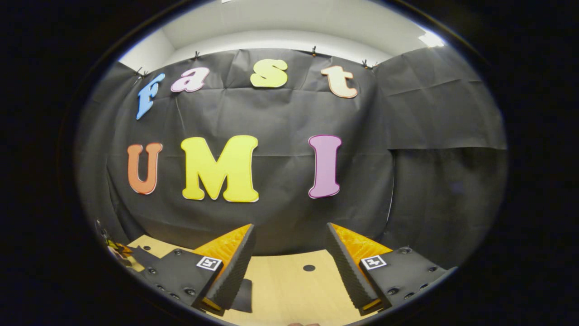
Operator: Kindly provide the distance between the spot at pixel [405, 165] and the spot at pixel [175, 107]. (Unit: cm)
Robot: Roughly 151.5 centimeters.
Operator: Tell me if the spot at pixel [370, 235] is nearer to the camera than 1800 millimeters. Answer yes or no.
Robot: Yes.
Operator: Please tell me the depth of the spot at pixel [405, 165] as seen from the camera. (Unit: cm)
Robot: That's 77.1 centimeters.
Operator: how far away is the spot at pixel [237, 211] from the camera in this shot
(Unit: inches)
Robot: The spot at pixel [237, 211] sits about 25.9 inches away.
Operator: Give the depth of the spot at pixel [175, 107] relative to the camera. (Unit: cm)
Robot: That's 57.7 centimeters.
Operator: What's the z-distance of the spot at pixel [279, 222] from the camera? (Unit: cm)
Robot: About 70.7 centimeters from the camera.
